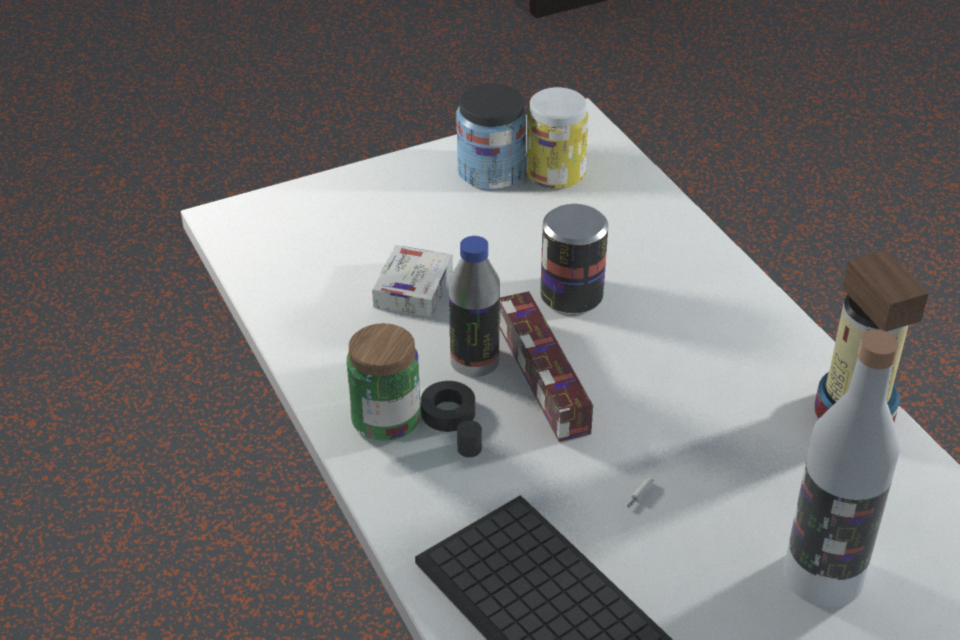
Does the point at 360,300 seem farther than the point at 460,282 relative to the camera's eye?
Yes

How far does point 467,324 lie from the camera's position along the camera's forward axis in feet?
5.105

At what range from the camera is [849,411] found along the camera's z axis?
1.237 metres

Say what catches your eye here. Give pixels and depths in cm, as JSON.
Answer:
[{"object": "jar", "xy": [383, 381], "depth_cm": 147.0}]

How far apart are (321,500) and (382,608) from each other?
0.243 m

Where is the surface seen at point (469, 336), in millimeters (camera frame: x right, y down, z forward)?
(-11, 18, 1567)

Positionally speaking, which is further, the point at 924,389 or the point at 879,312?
the point at 924,389

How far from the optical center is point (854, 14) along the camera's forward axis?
353.7 centimetres

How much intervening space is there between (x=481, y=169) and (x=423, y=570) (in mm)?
623

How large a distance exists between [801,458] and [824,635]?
22.4 centimetres

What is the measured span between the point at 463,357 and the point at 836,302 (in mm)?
1329

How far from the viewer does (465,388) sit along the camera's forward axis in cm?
156.4

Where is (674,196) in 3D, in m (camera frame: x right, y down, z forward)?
(0.248, -0.157, 1.857)

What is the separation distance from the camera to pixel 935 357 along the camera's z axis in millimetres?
2612

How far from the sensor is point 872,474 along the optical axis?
125.0 centimetres

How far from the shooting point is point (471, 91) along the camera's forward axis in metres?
1.839

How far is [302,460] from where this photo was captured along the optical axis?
2.423 meters

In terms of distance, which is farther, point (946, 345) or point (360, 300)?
point (946, 345)
